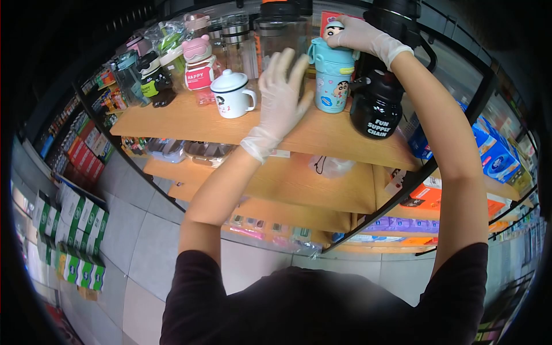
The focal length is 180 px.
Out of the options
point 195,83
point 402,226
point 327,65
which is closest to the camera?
point 327,65

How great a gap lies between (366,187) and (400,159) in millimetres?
282

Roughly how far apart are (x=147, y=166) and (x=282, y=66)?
75.6cm

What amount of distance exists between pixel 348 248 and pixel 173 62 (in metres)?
1.54

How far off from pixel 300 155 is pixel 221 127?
0.35 m

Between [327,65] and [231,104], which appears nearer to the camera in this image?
[327,65]

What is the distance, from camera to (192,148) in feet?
2.18

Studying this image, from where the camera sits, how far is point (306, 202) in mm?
588

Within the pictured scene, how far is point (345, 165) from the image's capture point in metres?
0.55

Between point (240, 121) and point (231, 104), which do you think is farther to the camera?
point (240, 121)

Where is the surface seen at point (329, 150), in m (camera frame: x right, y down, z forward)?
(0.097, -0.053, 0.350)

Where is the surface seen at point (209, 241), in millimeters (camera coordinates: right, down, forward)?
(-122, 109, 266)

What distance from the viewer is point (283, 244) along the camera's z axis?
1218 mm

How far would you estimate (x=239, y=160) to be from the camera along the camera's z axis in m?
0.32

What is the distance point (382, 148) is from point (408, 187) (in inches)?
5.70

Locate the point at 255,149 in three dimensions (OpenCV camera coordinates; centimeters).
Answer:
(-4.7, -4.7, 30.7)

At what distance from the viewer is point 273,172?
2.148ft

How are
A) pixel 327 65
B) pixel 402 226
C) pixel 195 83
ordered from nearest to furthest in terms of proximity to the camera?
pixel 327 65 → pixel 195 83 → pixel 402 226

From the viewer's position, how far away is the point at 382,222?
2.278 ft

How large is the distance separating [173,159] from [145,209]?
1282 millimetres

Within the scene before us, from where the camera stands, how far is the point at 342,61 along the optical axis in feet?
0.91

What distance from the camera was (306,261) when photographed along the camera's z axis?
3.922ft

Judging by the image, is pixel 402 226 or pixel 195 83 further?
pixel 402 226
